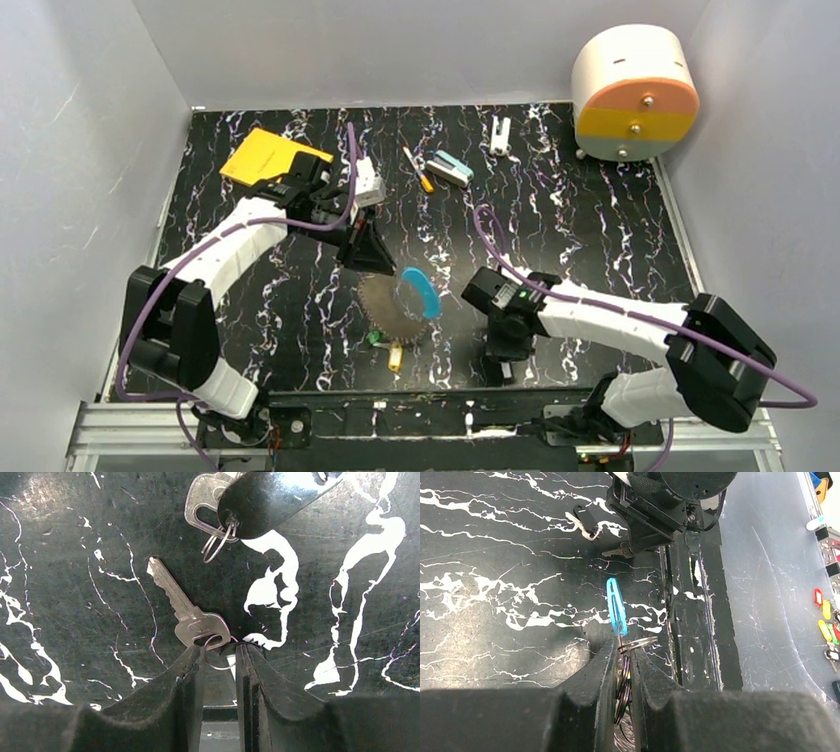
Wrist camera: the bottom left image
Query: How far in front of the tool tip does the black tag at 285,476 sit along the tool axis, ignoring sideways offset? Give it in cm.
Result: ~1.8 cm
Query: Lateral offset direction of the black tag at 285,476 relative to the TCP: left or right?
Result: Right
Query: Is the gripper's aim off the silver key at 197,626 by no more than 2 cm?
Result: Yes
